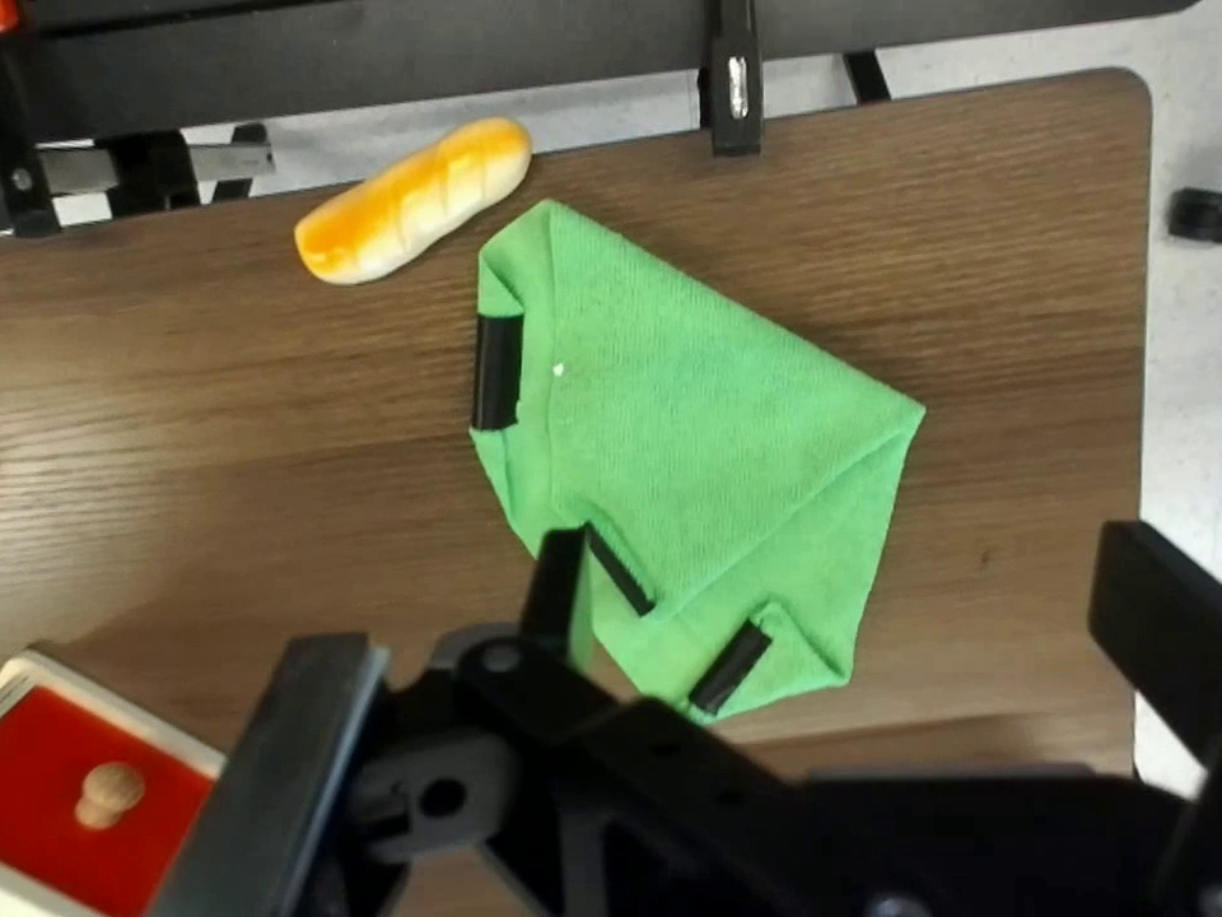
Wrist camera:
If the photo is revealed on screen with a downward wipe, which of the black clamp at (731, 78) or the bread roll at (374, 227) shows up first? the black clamp
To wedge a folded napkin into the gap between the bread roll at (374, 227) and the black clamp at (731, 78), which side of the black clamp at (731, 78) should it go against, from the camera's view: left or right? left
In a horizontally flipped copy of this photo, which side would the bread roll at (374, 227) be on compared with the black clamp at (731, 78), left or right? right
